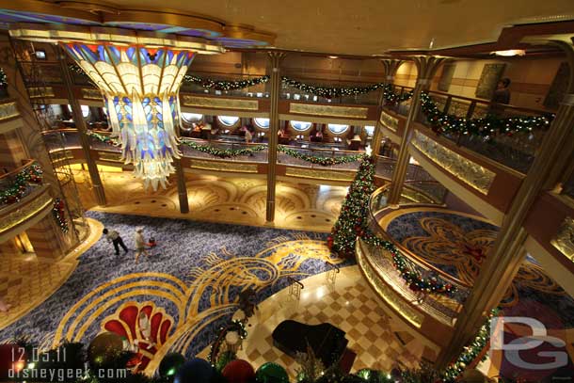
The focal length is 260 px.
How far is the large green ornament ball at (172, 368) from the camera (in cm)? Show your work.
Endpoints: (179, 352), (162, 382)
True size ≈ 33.9 cm
Apparent size = √((179 - 162)² + (382 - 352)²) = 34 px
Distance = focal length · true size / apparent size = 260 · 33.9 / 34 = 259.2 cm
